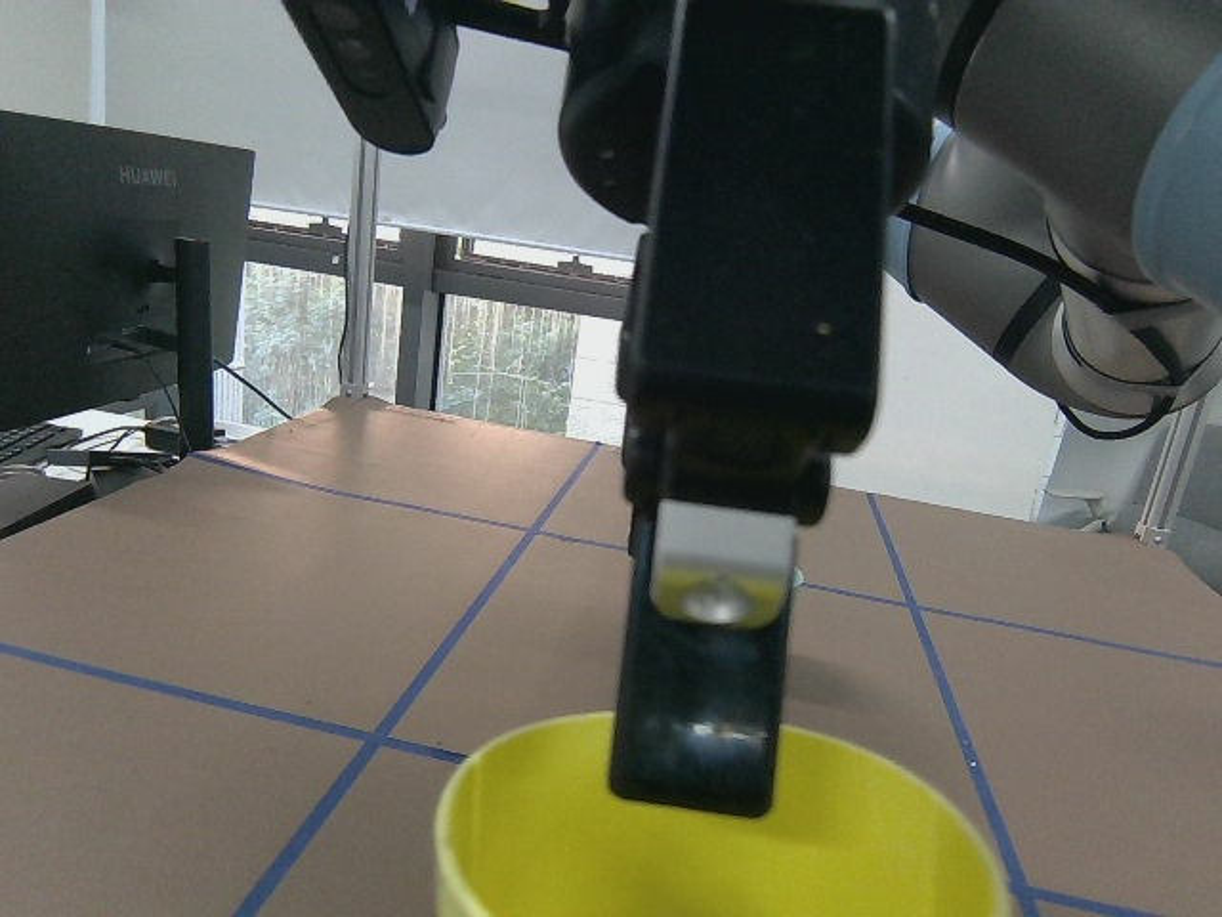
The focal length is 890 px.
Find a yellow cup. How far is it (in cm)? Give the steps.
Position in the image: (860, 839)
Edges: (438, 815), (959, 815)
Size in pixels = 959 - 438 = 521 px
Physical size ≈ 10.2 cm
Distance = focal length × physical size / size in pixels = 890 × 10.2 / 521 = 17.4 cm
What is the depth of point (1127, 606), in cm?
99.5
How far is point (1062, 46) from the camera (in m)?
0.224
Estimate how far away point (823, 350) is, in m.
0.113
